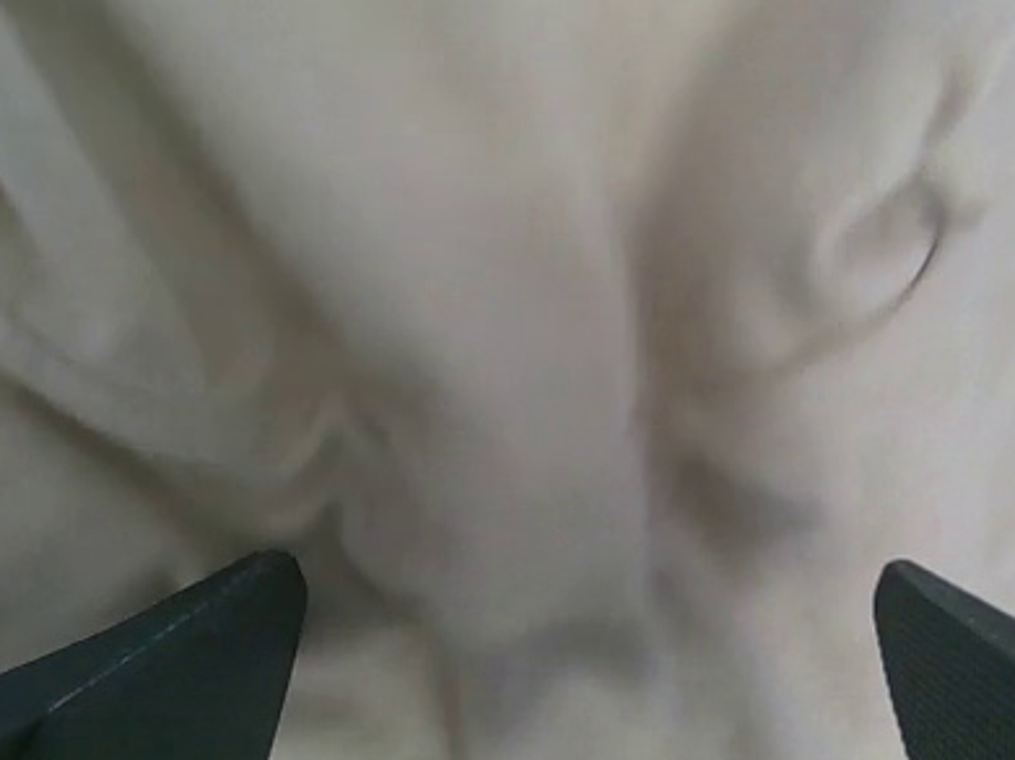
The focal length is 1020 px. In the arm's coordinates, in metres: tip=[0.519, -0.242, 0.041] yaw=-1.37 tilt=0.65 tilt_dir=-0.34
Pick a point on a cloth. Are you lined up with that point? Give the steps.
Cloth: pixel (421, 198)
Going straight down, the gripper lands at: (561, 556)
Gap right in the picture ≈ -0.020 m
Gap up in the picture ≈ 0.054 m
Picture right, in the arm's axes = (cos(yaw), sin(yaw)) = (cos(-1.37), sin(-1.37)) = (0.199, -0.980)
Picture up, in the arm's axes = (-sin(yaw), cos(yaw)) = (0.980, 0.199)
Move = gap right · picture right + gap up · picture up = -0.020 · (0.199, -0.980) + 0.054 · (0.980, 0.199) = (0.049, 0.030) m
Goal = tip + move = (0.519, -0.242) + (0.049, 0.030) = (0.568, -0.212) m
Length of the move = √(0.049² + 0.030²) = 0.057 m
Lined up (within 0.02 m)? 0.057 ≥ 0.02, so no
